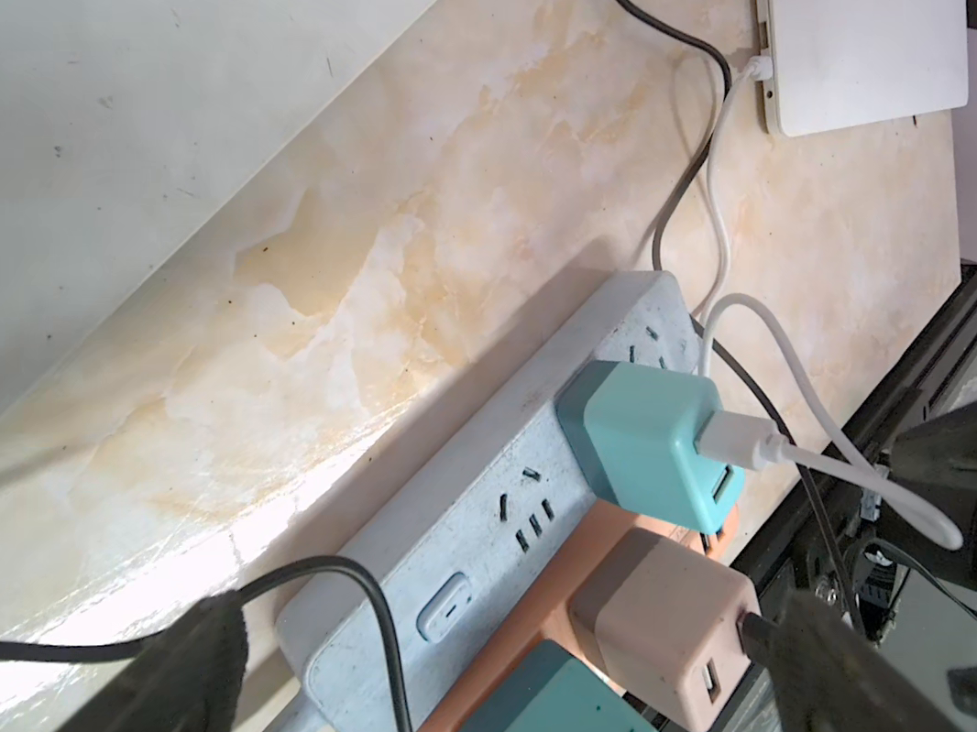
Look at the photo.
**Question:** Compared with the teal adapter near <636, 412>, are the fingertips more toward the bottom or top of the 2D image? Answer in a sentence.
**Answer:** The fingertips are closer to the bottom edge than the teal adapter near <636, 412>.

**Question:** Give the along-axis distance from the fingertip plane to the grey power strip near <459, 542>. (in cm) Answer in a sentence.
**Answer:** The gripper's remaining advance to be level with the grey power strip near <459, 542> is 6.5 centimetres.

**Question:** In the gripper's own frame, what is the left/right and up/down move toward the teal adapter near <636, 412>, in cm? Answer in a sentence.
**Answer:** To center the teal adapter near <636, 412> on the tool axis, the gripper moves 4.1 centimetres to the right and 2.2 centimetres down.

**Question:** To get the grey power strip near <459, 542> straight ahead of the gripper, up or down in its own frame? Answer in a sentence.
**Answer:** In the tool frame, pointing straight at the grey power strip near <459, 542> requires the gripper to move down.

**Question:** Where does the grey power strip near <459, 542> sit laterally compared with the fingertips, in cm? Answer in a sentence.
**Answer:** The off-center distance of the grey power strip near <459, 542> from the gripper centerline is 1.0 centimetres to the left.

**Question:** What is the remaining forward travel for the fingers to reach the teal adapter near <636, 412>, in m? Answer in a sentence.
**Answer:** Measured along the approach axis, the fingertips are short of the teal adapter near <636, 412> by 0.083 metres.

